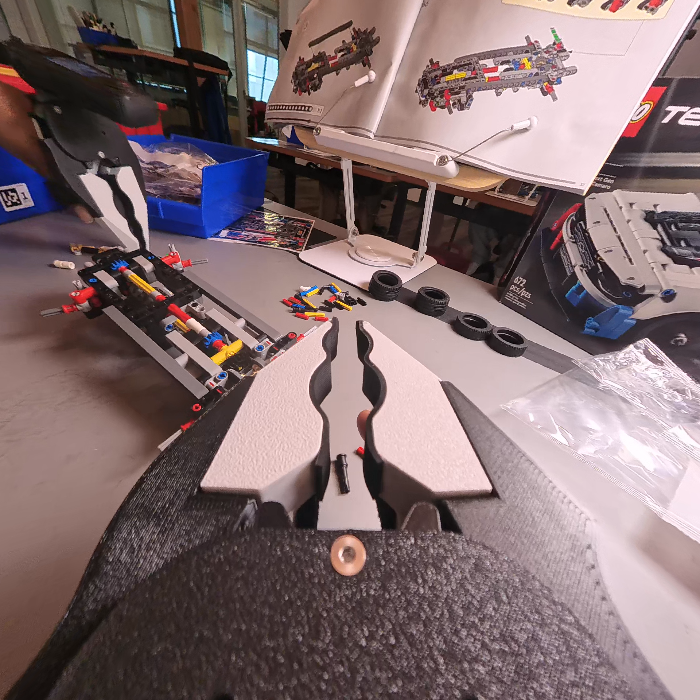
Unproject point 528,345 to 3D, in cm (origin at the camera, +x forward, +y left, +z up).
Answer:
(33.5, -20.3, 0.5)

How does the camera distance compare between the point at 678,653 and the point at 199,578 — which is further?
the point at 678,653

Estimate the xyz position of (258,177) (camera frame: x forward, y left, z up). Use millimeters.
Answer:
(597, 186, 352)

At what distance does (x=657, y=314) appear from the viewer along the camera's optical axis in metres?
0.311

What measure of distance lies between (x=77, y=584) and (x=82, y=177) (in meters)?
0.364

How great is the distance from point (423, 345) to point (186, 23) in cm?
507.0

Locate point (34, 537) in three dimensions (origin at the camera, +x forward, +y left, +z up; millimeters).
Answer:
(146, 156, -93)

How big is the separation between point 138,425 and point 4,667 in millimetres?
113

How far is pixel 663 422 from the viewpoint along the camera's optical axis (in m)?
0.242

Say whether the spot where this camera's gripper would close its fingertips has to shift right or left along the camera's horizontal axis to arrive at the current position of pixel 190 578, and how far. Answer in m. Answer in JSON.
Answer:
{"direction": "left", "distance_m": 0.025}

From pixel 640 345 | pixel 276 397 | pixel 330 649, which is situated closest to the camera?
pixel 330 649

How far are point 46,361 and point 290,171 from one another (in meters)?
2.337

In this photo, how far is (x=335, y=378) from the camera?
0.268 m

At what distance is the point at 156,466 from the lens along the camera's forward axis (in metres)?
0.068

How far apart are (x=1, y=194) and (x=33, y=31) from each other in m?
8.413

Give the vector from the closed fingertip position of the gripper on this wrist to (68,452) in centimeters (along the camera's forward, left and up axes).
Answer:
(2.7, 17.2, -7.7)

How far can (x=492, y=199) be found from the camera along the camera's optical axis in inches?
53.39

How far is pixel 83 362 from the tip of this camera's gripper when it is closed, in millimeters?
232

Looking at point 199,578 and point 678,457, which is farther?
point 678,457

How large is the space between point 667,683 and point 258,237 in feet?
1.963

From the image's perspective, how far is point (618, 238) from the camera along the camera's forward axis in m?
0.324

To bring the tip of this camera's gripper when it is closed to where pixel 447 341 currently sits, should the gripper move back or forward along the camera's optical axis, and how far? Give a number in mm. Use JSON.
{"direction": "forward", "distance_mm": 193}

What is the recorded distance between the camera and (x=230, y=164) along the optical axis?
47.0 centimetres

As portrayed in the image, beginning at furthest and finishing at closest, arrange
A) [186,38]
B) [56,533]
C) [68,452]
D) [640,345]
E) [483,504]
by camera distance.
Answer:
[186,38]
[640,345]
[68,452]
[56,533]
[483,504]

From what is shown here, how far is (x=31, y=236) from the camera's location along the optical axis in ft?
1.278

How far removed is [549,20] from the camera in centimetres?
28.8
